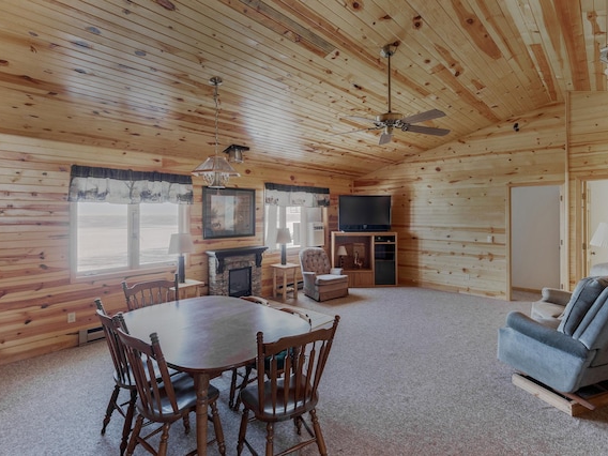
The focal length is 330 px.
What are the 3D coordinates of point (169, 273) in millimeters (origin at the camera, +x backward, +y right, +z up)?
(-5060, -1994, -677)

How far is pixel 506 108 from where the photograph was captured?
5.43 meters

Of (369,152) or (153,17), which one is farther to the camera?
(369,152)

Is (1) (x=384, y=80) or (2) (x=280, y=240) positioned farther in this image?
(2) (x=280, y=240)

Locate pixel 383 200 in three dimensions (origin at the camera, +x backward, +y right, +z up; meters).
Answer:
(-7.26, 1.75, 0.60)

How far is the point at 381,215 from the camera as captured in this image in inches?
286

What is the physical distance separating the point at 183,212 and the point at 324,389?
353 centimetres

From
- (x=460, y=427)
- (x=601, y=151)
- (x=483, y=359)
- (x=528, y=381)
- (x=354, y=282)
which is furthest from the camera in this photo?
(x=354, y=282)

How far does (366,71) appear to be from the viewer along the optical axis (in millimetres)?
3657

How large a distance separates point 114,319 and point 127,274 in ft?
9.18

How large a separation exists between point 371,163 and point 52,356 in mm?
6114

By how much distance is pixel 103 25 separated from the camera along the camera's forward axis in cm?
248

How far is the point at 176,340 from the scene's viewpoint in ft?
7.33

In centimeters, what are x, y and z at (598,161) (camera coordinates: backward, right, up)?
(-494, 450, 102)

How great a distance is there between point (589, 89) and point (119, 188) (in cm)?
685

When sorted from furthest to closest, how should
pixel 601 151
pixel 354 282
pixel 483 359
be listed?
pixel 354 282 → pixel 601 151 → pixel 483 359

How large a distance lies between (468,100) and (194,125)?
389cm

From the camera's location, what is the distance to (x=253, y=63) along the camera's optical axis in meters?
3.21

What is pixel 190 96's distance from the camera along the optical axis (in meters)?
3.61

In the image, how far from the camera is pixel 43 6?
2.29m

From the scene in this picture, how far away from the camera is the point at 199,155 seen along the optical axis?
17.1ft

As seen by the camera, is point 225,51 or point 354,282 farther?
point 354,282

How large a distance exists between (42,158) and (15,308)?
5.47 feet
